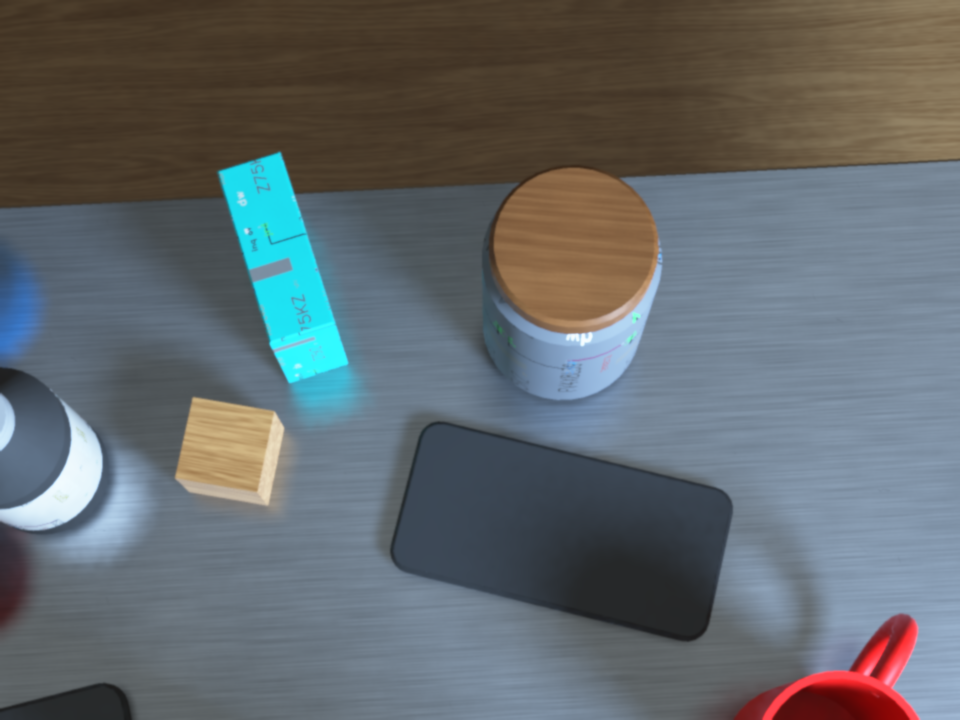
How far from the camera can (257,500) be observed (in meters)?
0.778

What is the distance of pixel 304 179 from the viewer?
4.912 feet

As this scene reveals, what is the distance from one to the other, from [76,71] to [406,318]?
0.817 meters

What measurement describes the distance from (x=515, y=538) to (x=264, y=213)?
0.601ft

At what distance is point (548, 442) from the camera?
795mm

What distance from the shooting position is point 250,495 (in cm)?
76.6

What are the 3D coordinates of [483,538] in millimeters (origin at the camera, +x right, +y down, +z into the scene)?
(2, 80, 776)

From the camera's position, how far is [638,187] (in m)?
0.825

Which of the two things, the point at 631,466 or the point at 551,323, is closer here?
the point at 551,323

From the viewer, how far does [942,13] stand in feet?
5.023

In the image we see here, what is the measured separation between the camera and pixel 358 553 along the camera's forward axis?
783 mm

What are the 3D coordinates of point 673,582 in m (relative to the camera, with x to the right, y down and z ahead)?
(0.087, 0.100, 0.771)

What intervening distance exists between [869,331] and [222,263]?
306 mm

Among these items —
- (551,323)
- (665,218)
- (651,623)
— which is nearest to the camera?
(551,323)

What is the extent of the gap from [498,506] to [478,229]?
135mm

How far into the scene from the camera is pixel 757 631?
774 millimetres

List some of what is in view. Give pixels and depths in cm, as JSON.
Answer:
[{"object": "mug", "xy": [847, 687], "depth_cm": 70.4}, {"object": "phone", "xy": [562, 531], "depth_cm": 77.7}]

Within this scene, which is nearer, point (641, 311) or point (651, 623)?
point (641, 311)
